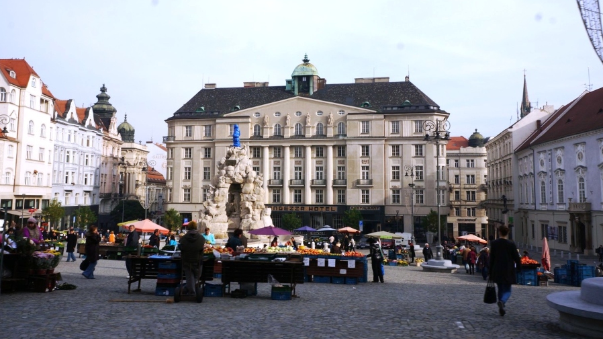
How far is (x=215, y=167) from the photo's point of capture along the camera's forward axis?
232 feet

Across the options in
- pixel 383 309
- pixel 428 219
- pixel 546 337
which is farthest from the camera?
pixel 428 219

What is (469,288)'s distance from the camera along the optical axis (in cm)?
1690

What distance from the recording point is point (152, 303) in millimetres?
11394

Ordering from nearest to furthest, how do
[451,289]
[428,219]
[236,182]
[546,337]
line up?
[546,337]
[451,289]
[236,182]
[428,219]

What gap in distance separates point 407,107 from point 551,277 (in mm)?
47583

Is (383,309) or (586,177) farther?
(586,177)

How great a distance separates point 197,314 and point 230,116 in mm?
62466

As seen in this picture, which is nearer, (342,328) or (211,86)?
(342,328)

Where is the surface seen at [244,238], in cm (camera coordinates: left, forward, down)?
(195, 1814, 236)

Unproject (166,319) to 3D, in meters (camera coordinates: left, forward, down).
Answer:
(2.42, 9.49, 2.68)

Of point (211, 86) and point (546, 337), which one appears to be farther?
point (211, 86)

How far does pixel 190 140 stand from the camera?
2858 inches

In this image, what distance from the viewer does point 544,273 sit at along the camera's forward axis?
19.7 metres

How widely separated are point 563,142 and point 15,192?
173 feet

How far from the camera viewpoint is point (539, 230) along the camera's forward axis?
5197 centimetres

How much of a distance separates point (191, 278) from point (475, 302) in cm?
669

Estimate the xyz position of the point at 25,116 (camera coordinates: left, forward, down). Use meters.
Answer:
(28.61, 54.84, -5.53)

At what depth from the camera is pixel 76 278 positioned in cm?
1639

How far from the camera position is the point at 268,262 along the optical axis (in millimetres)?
12590

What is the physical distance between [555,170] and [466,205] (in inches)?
1290

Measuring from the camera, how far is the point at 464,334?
8373 millimetres

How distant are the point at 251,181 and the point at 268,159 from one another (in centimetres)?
3368
